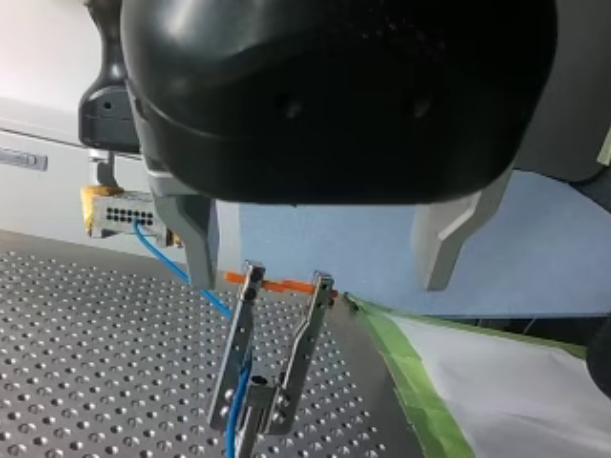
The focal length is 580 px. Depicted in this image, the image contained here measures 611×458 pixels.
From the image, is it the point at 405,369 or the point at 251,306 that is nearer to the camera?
the point at 251,306

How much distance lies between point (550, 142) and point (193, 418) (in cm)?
100.1

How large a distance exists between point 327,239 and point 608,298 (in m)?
0.383

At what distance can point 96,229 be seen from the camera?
0.327m

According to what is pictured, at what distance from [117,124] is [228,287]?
340 millimetres

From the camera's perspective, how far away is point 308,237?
2.851 ft

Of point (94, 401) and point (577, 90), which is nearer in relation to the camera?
point (94, 401)

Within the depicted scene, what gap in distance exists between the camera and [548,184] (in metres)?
1.137

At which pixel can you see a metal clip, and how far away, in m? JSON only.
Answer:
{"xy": [260, 399], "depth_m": 0.207}

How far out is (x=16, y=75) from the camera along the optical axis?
115.5 cm

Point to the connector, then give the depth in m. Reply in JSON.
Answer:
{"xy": [121, 207], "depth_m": 0.327}

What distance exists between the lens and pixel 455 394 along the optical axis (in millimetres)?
525

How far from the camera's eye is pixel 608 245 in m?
0.926

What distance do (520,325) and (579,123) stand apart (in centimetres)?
52.5

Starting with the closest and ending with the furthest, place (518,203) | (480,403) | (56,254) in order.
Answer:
(480,403)
(56,254)
(518,203)

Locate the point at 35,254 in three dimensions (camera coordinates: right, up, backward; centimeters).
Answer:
(-27.5, -2.6, -57.8)

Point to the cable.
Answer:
(163, 260)

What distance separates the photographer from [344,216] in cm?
92.2

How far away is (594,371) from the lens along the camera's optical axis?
718mm

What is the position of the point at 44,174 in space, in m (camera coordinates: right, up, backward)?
(-0.475, 0.099, -1.042)
